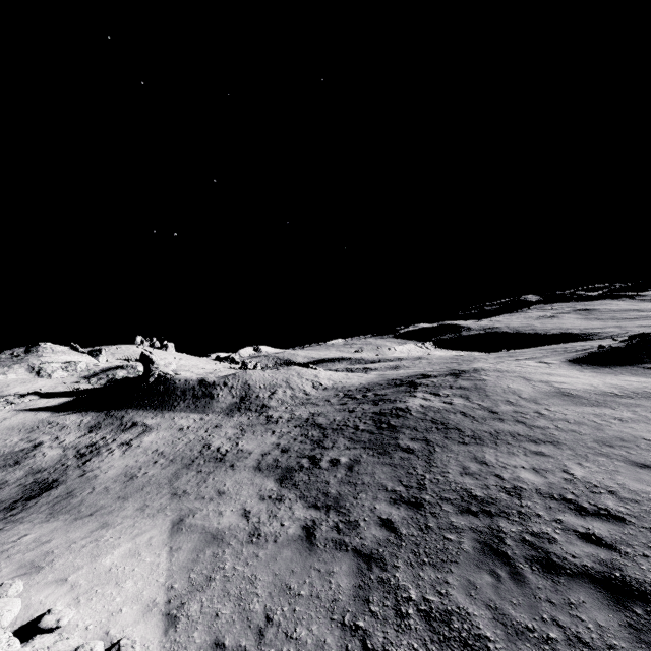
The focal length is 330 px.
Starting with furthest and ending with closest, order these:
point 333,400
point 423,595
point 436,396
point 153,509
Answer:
point 333,400
point 436,396
point 153,509
point 423,595

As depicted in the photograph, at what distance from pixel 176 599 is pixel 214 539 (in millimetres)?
1756

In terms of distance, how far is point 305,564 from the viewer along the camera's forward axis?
7.02m

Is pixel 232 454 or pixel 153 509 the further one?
pixel 232 454

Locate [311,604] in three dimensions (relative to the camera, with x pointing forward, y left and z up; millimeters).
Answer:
(6000, 253, -5147)

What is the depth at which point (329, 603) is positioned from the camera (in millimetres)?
5961

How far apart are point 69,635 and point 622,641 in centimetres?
849

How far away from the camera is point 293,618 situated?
5.77 m

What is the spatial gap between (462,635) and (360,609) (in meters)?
1.67

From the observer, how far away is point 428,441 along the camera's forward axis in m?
12.2

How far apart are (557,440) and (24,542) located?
54.6ft

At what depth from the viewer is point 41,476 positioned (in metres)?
17.1

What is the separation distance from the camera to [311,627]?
5.56 m

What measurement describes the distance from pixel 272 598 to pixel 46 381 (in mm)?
49315

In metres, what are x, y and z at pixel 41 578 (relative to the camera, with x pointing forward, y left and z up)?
(7.22, 6.31, -5.61)

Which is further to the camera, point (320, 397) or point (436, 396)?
point (320, 397)

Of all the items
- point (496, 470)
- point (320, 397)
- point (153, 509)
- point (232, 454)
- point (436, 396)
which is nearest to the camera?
point (496, 470)

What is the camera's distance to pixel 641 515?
6914 millimetres

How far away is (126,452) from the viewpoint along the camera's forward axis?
63.1ft

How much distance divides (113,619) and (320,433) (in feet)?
35.1

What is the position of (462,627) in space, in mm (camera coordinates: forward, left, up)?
(5145, -2162, -4767)

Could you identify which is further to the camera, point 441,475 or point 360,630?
point 441,475

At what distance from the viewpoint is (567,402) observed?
48.3 ft
